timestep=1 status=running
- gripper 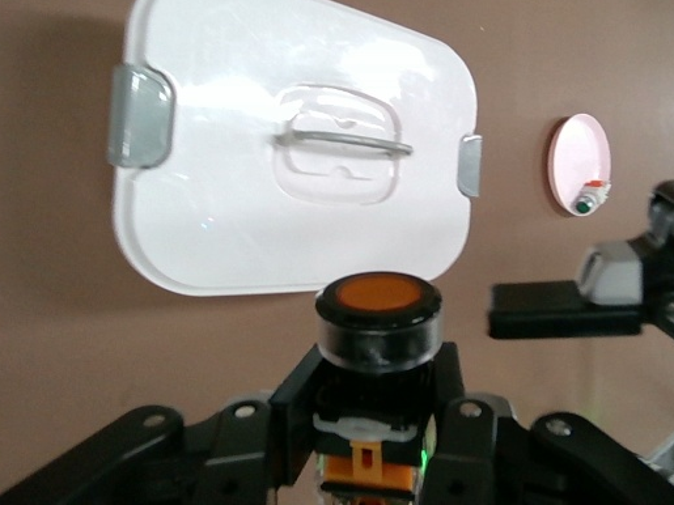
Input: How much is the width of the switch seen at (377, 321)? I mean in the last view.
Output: 2.9cm
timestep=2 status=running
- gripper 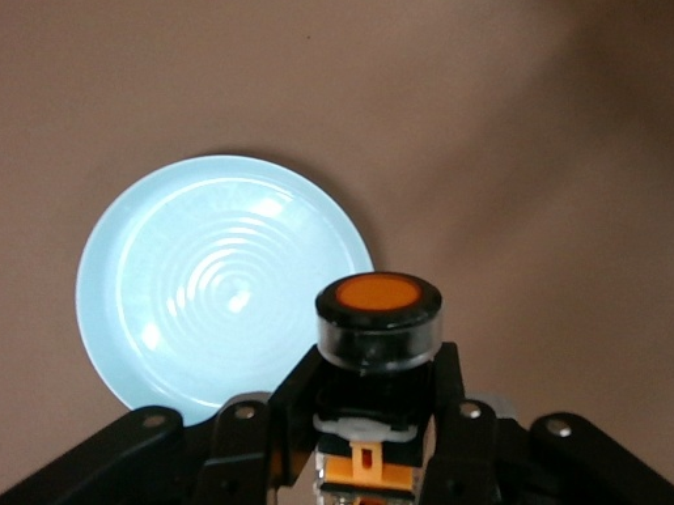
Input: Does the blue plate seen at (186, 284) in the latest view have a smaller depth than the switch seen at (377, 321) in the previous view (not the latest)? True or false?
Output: false
